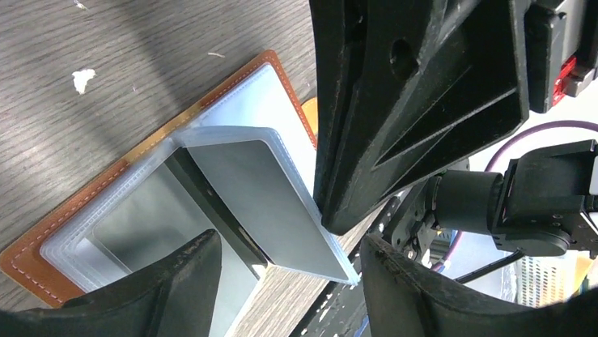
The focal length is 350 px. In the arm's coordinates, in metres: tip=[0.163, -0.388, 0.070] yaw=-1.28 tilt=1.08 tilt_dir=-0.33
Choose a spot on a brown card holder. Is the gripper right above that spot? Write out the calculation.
Brown card holder: at (22, 263)
Going straight down, the gripper lands at: (231, 228)
Offset right in the picture ≈ -0.084 m
Offset up in the picture ≈ -0.004 m
Picture right, in the arm's axes = (cos(yaw), sin(yaw)) = (cos(-1.28), sin(-1.28)) = (0.287, -0.958)
Picture up, in the arm's axes = (-sin(yaw), cos(yaw)) = (0.958, 0.287)
Move = offset right × picture right + offset up × picture up = -0.084 × (0.287, -0.958) + (-0.004) × (0.958, 0.287) = (-0.028, 0.079) m
New position = tip + move = (0.163, -0.388) + (-0.028, 0.079) = (0.135, -0.309) m
Length of the move = √((-0.028)² + 0.079²) = 0.084 m
Lined up (within 0.02 m)? 0.084 ≥ 0.02, so no
